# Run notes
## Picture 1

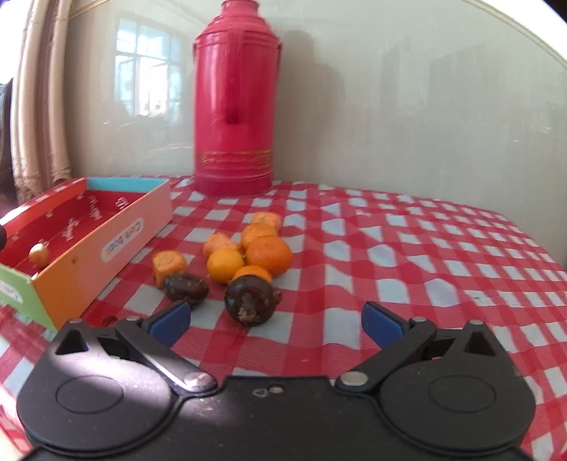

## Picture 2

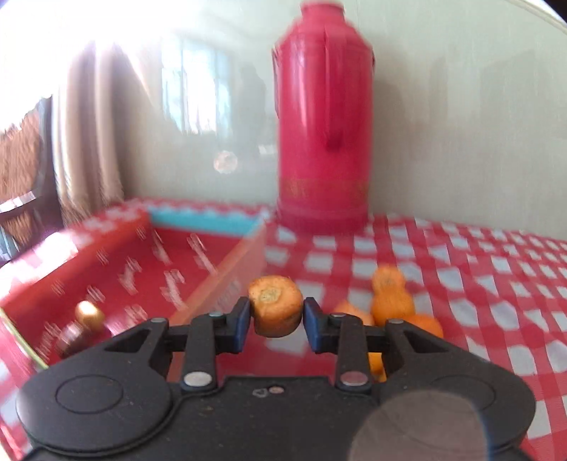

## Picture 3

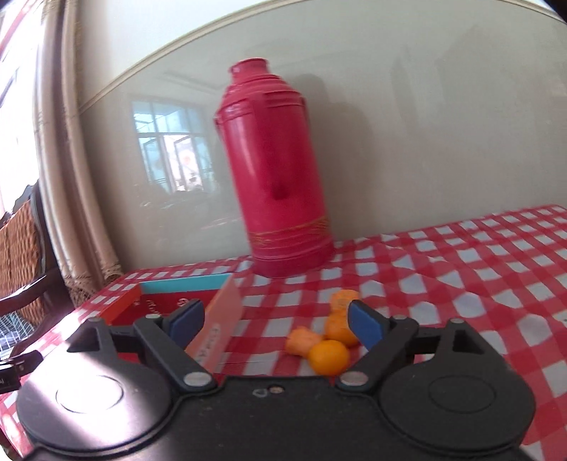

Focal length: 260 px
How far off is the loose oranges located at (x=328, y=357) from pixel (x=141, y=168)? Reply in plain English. That's roughly 63.3 cm.
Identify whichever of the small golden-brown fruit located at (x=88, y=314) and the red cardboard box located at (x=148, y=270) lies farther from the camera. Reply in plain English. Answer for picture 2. It's the red cardboard box.
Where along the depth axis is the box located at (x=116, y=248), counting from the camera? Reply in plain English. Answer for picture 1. The depth is 21.8 cm.
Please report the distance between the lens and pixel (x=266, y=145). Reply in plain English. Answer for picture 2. Close to 50.6 cm.
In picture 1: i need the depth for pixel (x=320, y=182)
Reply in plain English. Around 56.0 cm.
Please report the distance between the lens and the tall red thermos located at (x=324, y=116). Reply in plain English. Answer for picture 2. Roughly 30.7 cm.
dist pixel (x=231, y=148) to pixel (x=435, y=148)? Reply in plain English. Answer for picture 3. roughly 38.5 cm
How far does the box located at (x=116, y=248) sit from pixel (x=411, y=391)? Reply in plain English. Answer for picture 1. Roughly 25.5 cm in a straight line.
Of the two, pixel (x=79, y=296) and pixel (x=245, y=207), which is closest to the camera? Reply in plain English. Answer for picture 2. Looks like pixel (x=79, y=296).
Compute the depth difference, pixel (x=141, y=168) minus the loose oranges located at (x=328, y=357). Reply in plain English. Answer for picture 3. 41.3 cm, approximately.
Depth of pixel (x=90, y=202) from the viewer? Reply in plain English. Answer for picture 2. Roughly 55.5 cm.
